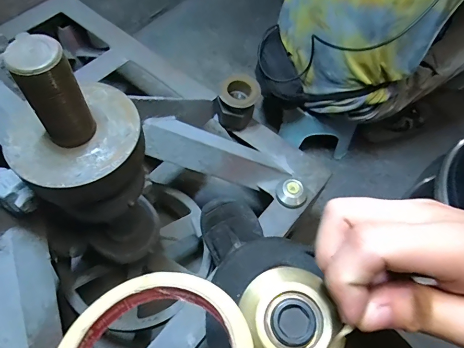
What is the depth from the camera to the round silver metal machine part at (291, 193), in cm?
72.7
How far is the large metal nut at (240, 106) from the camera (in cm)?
78.7
